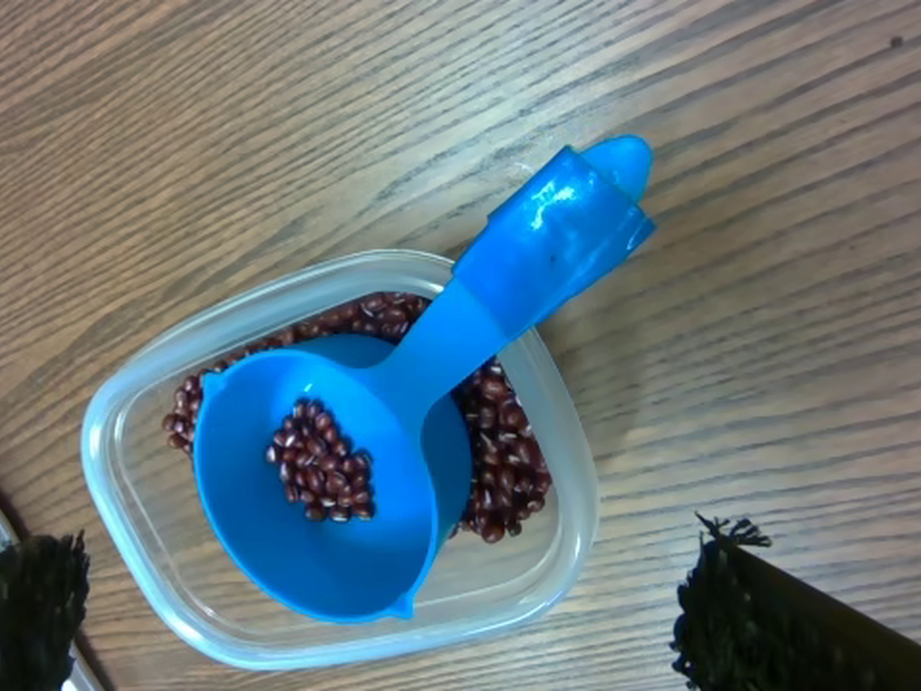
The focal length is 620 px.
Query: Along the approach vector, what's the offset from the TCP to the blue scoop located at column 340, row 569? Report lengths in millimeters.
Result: Roughly 89 millimeters ahead of the tips.
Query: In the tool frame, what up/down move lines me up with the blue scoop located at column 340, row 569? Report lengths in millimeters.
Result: Move 87 millimeters down.
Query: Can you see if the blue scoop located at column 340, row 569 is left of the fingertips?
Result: Yes
